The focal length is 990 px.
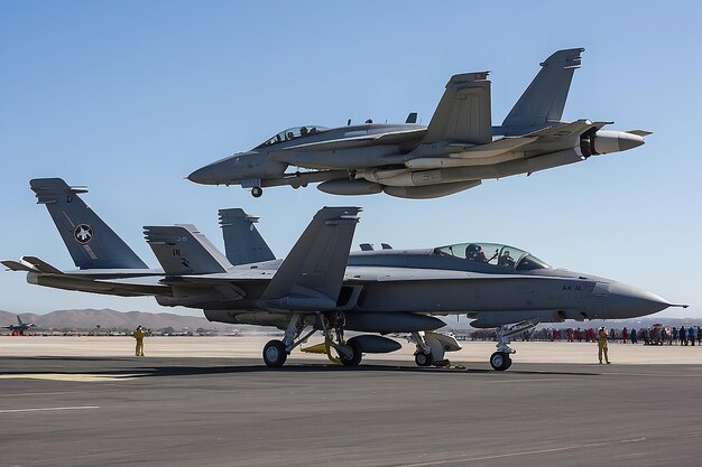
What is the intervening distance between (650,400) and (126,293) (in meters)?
19.3

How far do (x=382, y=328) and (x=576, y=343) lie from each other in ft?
128

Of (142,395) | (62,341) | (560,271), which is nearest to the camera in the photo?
(142,395)

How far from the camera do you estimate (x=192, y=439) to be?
10.0m

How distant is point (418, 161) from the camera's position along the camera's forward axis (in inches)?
1049

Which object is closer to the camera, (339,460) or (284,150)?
(339,460)

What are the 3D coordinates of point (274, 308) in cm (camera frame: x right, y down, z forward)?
(-203, 199, 2630)

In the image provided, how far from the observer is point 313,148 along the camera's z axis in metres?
28.0

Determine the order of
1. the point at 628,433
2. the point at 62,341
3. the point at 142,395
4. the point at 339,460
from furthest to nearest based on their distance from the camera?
the point at 62,341
the point at 142,395
the point at 628,433
the point at 339,460

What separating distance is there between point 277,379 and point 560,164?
408 inches

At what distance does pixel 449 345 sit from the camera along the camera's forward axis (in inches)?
1136

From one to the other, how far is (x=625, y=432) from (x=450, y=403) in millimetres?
4157

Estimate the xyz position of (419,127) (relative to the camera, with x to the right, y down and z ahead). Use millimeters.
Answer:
(1956, -3021, 28203)

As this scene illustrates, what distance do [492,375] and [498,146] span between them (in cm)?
640

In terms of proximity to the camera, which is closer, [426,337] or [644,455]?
[644,455]

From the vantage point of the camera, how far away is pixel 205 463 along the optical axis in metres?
8.39

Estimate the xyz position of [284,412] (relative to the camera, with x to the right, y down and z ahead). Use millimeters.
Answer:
(-871, 2342, 12984)

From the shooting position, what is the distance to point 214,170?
2964 centimetres

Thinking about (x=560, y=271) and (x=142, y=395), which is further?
(x=560, y=271)

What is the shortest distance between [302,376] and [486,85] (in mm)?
9059

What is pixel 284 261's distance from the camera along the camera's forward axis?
1023 inches

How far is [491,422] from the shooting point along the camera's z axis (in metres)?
11.7

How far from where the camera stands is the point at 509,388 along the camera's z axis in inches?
698
